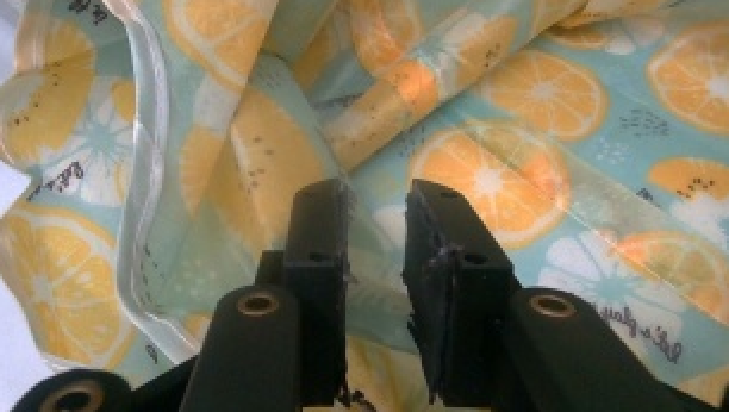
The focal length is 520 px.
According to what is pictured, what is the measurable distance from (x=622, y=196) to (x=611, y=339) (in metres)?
0.121

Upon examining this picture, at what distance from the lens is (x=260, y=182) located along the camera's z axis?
0.435ft

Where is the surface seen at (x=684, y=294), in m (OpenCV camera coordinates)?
(0.092, 0.026, 0.157)

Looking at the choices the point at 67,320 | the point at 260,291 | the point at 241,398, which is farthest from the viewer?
the point at 67,320

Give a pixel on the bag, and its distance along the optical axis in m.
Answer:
(558,70), 0.205 m

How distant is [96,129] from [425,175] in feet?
0.342

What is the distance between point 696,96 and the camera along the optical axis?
0.199 metres

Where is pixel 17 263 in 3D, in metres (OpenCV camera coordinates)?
(-0.080, 0.013, 0.113)

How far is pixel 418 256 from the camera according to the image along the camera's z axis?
0.099 m

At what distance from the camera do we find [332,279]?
0.077 meters

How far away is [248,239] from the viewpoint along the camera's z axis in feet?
0.435

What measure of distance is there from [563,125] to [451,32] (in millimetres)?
52

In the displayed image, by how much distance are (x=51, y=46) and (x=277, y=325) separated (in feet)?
0.358

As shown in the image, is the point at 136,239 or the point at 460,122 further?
the point at 460,122

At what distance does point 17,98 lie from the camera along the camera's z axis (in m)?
0.126

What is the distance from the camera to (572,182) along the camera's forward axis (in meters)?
0.178

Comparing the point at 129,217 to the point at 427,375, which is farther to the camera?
the point at 129,217

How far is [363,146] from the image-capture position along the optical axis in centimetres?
17.0
